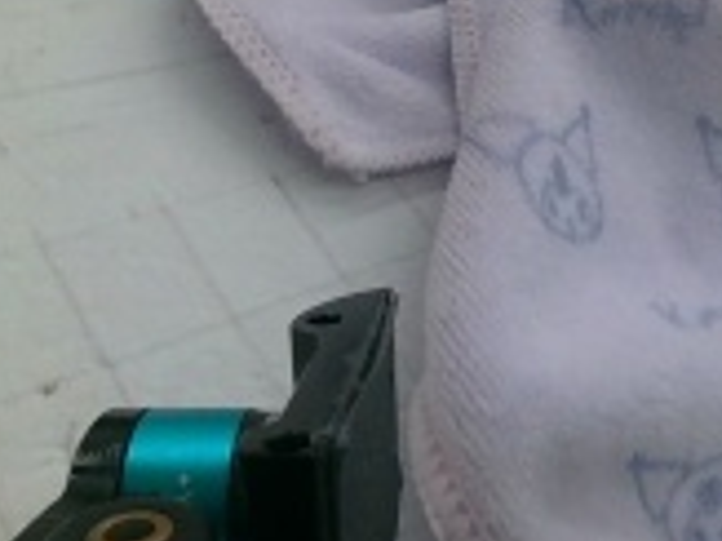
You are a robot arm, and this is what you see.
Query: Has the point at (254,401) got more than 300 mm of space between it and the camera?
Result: no
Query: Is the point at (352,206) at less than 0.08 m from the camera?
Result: no
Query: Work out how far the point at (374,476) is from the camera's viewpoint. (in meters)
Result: ~0.085 m
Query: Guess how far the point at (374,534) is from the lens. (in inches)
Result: ~3.3 in
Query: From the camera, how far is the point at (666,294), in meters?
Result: ~0.153 m
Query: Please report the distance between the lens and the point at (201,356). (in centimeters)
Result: ~14.3 cm
